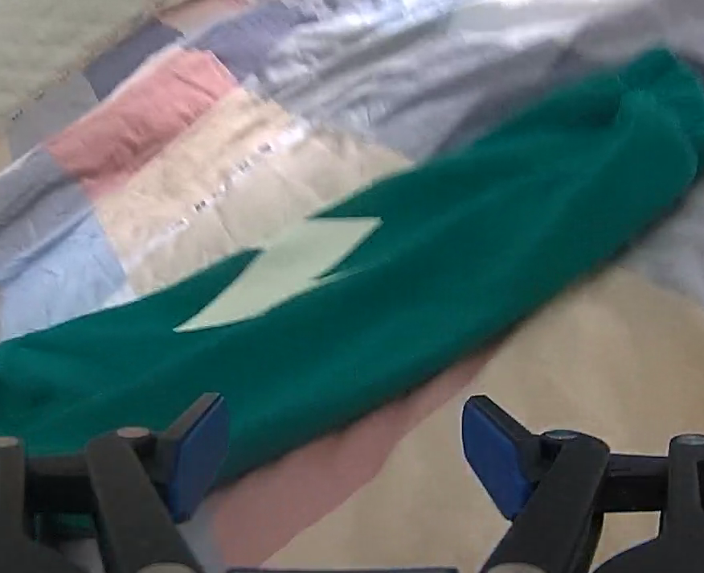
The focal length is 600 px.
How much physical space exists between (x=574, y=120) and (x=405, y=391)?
197 mm

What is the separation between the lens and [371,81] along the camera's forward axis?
576 millimetres

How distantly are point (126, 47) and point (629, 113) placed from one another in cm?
90.4

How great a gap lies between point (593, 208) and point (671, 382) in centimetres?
9.7

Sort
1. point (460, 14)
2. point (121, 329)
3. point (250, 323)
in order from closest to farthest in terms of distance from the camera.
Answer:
point (250, 323) < point (121, 329) < point (460, 14)

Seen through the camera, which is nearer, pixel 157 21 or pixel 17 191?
pixel 17 191

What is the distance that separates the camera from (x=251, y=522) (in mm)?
273

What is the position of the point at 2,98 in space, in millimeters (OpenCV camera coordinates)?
(-635, -336, 914)

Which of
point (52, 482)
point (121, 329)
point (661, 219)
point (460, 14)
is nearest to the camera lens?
point (52, 482)

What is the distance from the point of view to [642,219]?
10.35 inches

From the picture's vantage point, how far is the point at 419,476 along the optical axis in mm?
246

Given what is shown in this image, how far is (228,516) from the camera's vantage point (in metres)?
0.28

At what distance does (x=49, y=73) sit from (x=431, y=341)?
38.04 inches

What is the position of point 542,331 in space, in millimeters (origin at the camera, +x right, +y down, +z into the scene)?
(88, 21, 267)

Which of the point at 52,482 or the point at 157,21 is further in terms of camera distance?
the point at 157,21

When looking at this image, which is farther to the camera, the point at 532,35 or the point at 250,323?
the point at 532,35

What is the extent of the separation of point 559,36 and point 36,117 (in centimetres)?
83.6

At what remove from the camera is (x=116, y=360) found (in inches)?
16.45

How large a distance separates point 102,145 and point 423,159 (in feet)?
1.56

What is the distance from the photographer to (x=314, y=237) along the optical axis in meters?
0.40

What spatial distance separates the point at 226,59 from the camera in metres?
0.74

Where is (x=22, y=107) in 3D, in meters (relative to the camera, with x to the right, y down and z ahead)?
(-0.600, -0.320, 0.933)

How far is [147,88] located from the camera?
29.04 inches
